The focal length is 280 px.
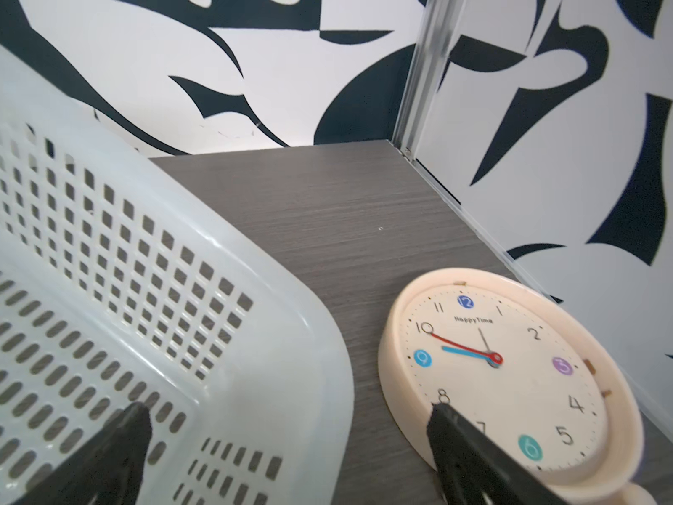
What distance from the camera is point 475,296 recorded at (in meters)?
0.21

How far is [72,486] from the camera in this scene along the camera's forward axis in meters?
0.05

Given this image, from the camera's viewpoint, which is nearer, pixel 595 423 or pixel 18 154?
pixel 18 154

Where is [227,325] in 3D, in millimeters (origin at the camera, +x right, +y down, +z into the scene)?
(-54, 33, 131)

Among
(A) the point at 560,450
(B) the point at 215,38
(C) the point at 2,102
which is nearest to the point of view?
(C) the point at 2,102

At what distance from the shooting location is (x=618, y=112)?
27.3 centimetres

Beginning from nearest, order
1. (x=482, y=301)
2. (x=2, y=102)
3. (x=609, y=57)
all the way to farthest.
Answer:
(x=2, y=102), (x=482, y=301), (x=609, y=57)

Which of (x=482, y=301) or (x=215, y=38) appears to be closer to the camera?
(x=482, y=301)

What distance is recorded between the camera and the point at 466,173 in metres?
0.42

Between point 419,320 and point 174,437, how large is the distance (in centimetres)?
15.9

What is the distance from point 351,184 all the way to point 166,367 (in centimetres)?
27.2

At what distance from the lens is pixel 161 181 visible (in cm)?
11.4

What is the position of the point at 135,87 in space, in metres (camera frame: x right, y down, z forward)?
(-0.255, -0.194, 0.325)

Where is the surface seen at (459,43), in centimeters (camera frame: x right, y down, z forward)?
(15.7, -25.5, 39.9)

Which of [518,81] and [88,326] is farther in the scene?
[518,81]

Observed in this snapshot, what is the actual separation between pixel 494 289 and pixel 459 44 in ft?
1.10

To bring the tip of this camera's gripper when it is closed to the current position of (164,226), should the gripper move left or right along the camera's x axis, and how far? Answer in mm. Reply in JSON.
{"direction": "left", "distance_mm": 64}

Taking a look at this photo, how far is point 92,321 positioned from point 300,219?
0.637 ft

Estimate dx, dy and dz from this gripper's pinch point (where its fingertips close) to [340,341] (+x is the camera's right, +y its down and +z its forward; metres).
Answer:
(0.014, -0.019, 0.017)

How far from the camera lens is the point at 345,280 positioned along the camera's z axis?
0.795ft

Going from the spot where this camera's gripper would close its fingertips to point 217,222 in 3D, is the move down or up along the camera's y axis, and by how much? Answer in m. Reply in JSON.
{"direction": "up", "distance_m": 0.063}

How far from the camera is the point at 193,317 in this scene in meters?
0.14

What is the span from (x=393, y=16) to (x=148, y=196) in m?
0.40

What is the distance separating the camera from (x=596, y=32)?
10.92 inches

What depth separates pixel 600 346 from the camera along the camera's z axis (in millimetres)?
190

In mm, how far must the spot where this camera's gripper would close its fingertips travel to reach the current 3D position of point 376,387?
101

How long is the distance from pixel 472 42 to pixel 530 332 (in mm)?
348
